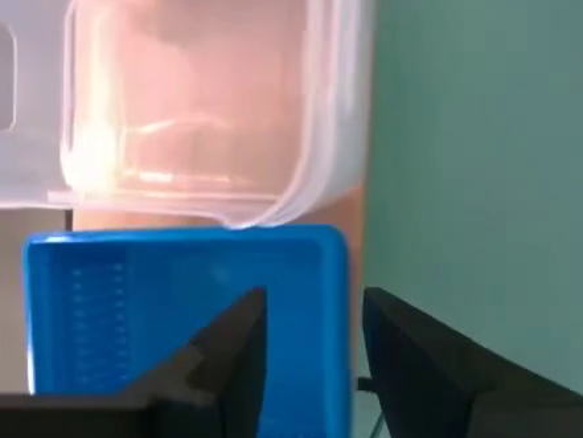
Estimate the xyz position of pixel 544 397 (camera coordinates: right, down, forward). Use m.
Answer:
(0.033, 0.023, 0.055)

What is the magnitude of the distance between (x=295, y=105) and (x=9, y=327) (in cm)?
182.1

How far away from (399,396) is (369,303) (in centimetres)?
2.2

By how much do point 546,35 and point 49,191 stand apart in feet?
1.159

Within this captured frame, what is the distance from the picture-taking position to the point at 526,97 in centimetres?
32.3

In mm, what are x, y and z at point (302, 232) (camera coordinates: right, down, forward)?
(4, 6, 189)

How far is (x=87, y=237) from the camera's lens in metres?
0.226

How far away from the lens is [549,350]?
1.053ft

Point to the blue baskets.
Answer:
[183, 334]

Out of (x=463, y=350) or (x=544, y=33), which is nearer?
(x=463, y=350)

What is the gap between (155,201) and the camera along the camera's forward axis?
0.868 feet

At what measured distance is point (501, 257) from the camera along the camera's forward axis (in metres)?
0.332

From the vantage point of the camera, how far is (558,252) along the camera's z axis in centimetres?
31.8

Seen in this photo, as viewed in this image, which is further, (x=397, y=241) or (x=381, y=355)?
(x=397, y=241)

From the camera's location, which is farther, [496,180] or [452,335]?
[496,180]

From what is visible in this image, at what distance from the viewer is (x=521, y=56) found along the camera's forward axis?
1.061 ft

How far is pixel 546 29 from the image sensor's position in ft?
1.041

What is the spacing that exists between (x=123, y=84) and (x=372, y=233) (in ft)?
0.734
